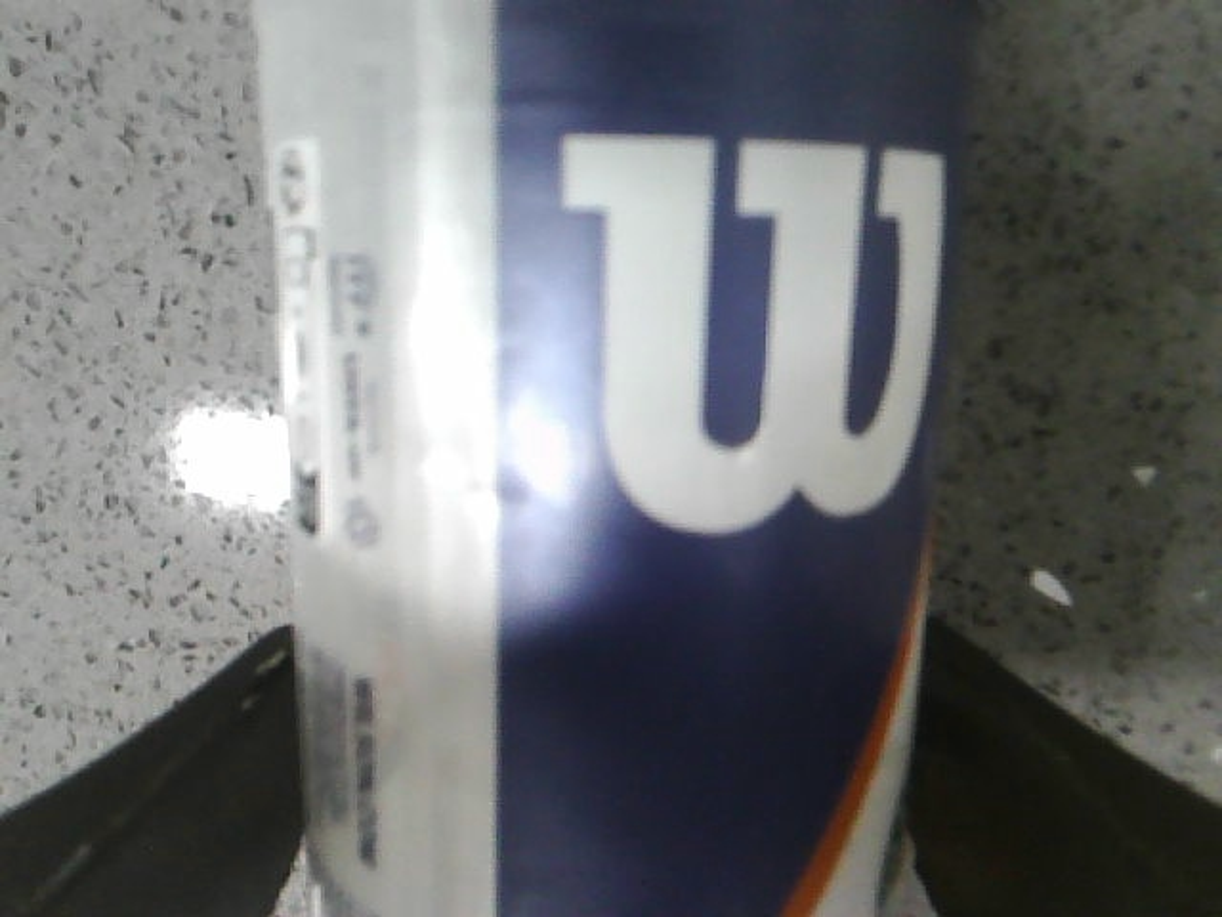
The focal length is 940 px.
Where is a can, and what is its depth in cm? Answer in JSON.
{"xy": [613, 256], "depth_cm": 6.4}
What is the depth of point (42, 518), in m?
0.159
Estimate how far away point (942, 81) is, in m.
0.073
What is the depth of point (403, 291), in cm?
6.7
